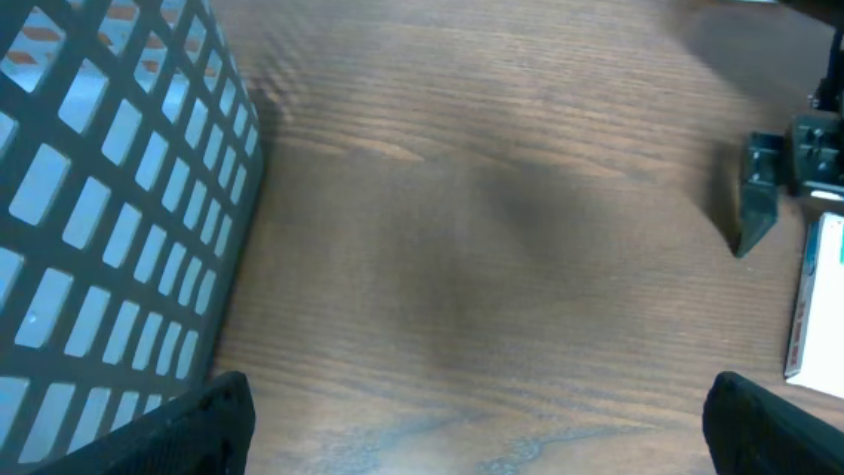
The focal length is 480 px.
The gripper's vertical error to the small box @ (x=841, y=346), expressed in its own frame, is 131 mm down.
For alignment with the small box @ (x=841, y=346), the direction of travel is right.
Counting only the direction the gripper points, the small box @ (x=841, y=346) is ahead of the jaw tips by 171 mm.
